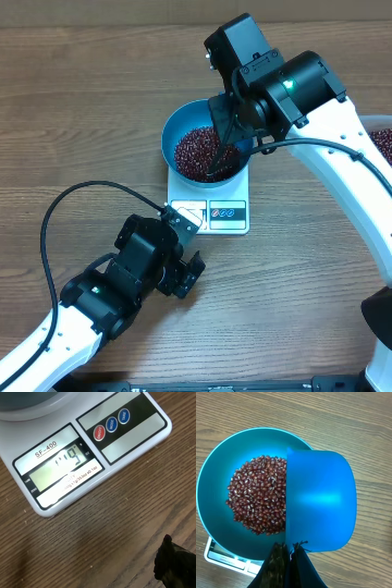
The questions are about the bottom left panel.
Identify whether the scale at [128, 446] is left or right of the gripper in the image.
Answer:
Right.
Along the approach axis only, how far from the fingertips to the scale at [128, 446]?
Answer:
10 centimetres.
